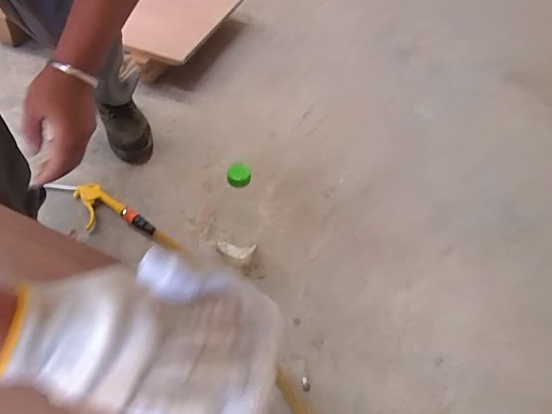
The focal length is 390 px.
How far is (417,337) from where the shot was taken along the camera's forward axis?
0.748 meters

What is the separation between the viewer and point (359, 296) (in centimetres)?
78.0

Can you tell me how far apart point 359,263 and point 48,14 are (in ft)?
2.271

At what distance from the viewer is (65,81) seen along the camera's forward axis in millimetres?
418

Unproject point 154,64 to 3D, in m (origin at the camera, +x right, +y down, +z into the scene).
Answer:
(-0.337, -0.395, 1.033)

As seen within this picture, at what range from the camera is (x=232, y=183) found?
65.0cm

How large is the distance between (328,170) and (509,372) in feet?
1.719

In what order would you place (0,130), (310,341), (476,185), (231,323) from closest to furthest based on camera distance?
1. (231,323)
2. (0,130)
3. (310,341)
4. (476,185)

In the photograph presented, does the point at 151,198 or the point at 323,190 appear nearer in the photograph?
the point at 151,198

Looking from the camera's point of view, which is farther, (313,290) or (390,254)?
(390,254)

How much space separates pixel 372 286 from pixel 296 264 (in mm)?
152

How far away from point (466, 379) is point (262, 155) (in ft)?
2.030

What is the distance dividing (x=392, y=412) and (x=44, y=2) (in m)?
0.787

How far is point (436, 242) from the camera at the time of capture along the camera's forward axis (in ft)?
3.034

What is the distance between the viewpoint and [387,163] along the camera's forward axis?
1.041 metres

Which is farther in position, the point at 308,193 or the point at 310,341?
the point at 308,193

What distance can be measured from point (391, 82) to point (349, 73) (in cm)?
15.1

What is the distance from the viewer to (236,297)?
0.373 m

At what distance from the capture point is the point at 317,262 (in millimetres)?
805

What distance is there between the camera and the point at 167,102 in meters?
1.034

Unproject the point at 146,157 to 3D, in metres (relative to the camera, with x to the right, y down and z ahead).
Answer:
(-0.308, -0.118, 0.890)

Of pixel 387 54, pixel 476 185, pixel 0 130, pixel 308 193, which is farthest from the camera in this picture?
pixel 387 54

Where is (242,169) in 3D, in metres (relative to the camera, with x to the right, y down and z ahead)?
(-0.059, -0.063, 0.656)
